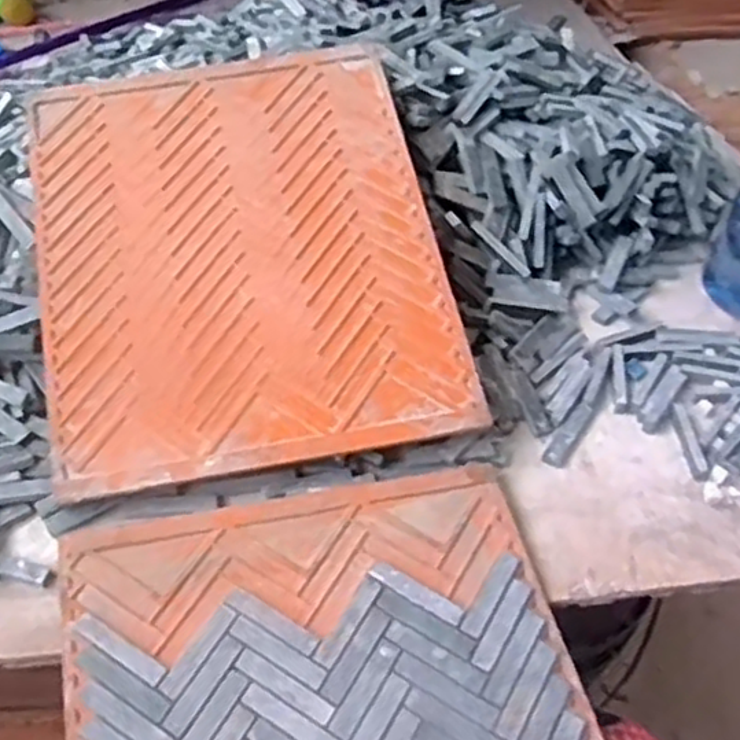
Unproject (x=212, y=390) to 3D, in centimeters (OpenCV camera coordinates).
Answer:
(-10.9, 1.4, 58.0)

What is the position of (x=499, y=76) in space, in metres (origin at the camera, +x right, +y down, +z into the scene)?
(0.110, -0.254, 0.754)

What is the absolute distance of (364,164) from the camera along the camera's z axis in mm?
665

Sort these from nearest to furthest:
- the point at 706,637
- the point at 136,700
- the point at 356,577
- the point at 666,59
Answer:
the point at 136,700 < the point at 356,577 < the point at 706,637 < the point at 666,59

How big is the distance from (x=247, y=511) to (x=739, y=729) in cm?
66.2

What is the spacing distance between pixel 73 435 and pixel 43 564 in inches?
3.41

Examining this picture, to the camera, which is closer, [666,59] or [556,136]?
[556,136]

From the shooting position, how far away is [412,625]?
1.714ft

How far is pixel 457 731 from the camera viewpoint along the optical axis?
0.488 m

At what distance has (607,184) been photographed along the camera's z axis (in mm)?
732

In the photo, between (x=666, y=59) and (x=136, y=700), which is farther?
(x=666, y=59)

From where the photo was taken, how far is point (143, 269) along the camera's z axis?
61.6 cm

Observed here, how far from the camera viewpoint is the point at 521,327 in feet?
2.210

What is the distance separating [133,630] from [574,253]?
18.50 inches

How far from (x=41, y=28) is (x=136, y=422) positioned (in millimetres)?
681

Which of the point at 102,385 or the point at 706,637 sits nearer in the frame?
the point at 102,385

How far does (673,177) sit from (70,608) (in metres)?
0.586

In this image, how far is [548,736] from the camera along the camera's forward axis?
0.490 meters

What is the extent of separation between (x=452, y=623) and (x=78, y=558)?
0.236 metres

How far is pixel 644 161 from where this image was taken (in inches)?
28.98

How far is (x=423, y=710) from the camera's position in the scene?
0.494 m

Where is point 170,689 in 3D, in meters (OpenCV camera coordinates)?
(-0.116, 0.185, 0.487)

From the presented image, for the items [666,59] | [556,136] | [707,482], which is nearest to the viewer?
[707,482]
